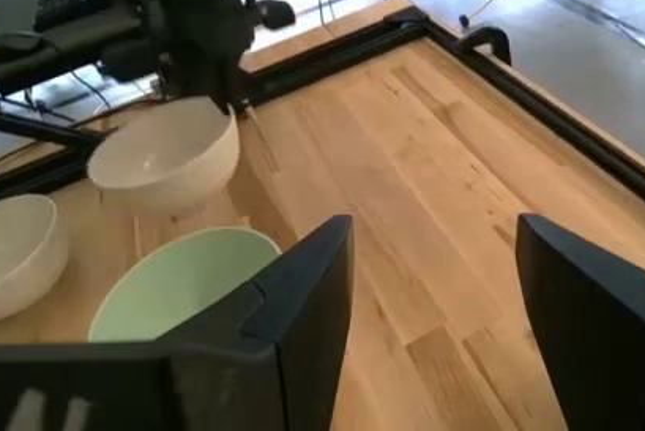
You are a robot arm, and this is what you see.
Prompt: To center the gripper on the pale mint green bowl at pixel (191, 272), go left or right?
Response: Left

